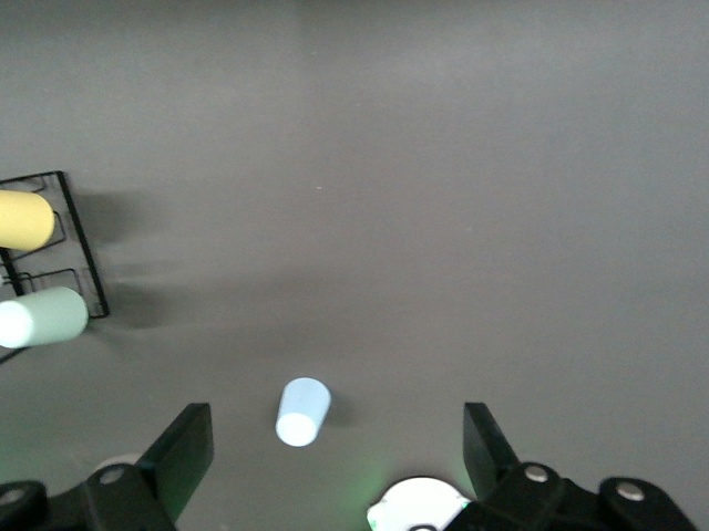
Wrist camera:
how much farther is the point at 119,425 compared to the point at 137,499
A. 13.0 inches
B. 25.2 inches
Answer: B. 25.2 inches
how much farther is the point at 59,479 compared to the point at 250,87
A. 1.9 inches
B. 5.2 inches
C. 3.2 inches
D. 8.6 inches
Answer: D. 8.6 inches
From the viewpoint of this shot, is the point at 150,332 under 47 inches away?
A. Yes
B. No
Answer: A. Yes
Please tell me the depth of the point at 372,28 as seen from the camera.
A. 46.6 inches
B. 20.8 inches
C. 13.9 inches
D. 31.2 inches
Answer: B. 20.8 inches
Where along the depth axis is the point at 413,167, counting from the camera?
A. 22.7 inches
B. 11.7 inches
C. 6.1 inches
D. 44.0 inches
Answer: A. 22.7 inches
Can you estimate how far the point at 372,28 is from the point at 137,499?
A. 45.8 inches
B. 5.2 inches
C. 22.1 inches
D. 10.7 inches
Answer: C. 22.1 inches
